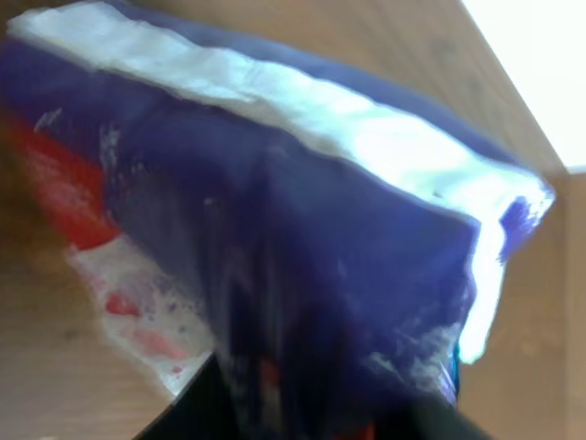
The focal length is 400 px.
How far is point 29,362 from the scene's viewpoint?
0.132 meters

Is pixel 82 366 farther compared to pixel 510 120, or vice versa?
pixel 510 120

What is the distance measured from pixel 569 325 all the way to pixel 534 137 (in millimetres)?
335

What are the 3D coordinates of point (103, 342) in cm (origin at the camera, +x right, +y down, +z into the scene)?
(-7.1, 4.6, 14.8)

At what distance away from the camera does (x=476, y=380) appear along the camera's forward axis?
0.392 metres

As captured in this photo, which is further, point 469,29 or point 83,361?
point 469,29

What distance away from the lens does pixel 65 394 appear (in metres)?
0.138

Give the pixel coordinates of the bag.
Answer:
(274, 209)

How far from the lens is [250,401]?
0.206ft

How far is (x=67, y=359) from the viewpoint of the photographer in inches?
5.49

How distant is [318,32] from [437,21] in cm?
18.9

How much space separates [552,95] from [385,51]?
37.5cm

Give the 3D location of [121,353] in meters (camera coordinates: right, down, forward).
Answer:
(-0.066, 0.052, 0.153)

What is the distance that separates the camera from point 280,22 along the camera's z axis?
0.226m

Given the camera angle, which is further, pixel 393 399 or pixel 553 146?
pixel 553 146

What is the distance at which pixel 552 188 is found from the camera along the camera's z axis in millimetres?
627

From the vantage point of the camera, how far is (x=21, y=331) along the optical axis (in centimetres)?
13.0

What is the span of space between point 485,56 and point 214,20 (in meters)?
0.387
